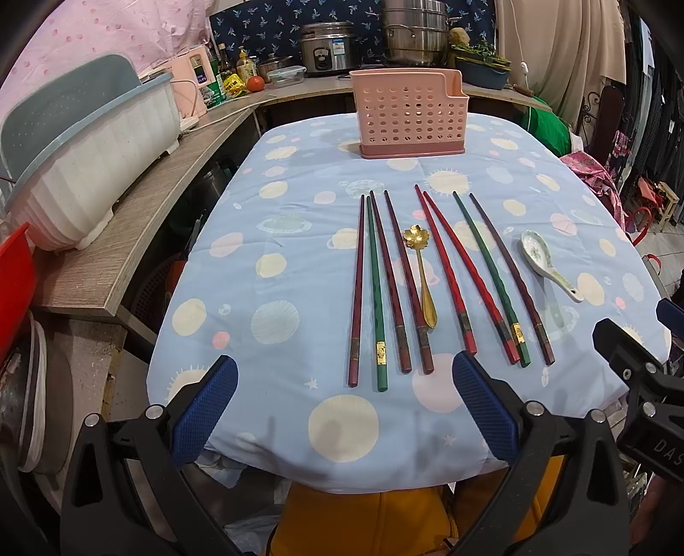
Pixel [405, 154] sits 39 centimetres from the camera.
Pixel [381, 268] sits 26 centimetres from the camera.
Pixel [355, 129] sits 49 centimetres from the camera.
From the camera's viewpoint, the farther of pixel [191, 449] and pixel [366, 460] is pixel [366, 460].
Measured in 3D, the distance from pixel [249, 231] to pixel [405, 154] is 27 centimetres.
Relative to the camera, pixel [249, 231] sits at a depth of 32 centimetres.
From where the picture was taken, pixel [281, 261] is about 28 centimetres away.
